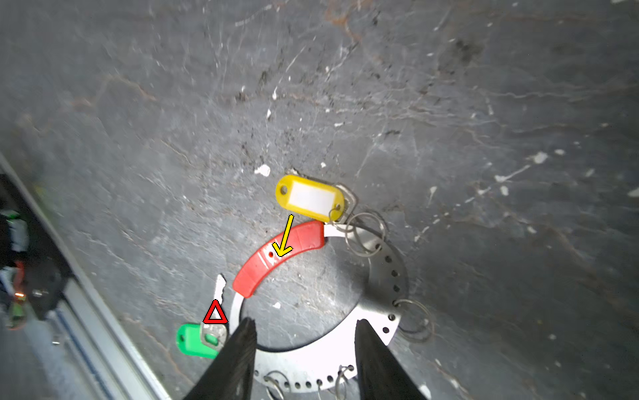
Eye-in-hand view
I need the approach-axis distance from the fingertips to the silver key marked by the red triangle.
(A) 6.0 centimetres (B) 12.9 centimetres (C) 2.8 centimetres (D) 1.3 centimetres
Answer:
(A)
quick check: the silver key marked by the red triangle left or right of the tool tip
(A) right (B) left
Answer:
(B)
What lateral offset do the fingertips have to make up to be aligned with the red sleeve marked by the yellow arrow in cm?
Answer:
Left by 1.6 centimetres
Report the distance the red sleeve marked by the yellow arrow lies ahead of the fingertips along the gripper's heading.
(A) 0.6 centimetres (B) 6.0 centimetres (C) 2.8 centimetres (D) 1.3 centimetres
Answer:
(B)
